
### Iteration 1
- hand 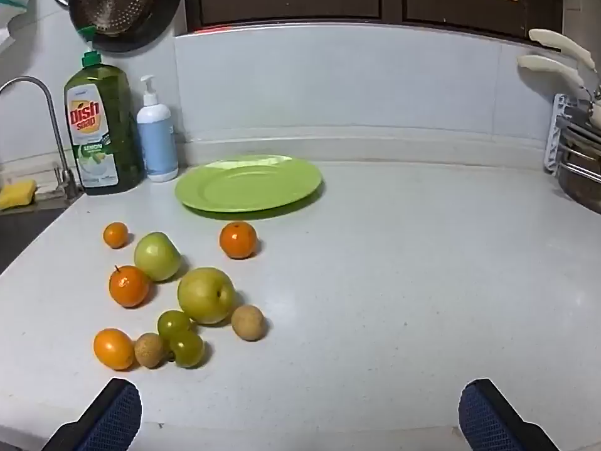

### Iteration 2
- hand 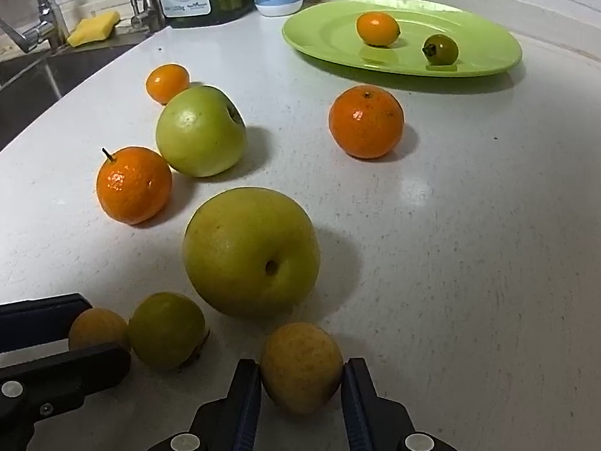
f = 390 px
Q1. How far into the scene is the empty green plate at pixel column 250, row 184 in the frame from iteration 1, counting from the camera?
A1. about 59.4 centimetres

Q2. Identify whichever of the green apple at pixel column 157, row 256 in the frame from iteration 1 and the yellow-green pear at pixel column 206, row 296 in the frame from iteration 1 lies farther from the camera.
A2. the green apple

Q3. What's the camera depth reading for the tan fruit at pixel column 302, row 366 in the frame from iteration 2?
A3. about 11.2 centimetres

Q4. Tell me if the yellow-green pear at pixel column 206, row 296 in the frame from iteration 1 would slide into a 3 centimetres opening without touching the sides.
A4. no

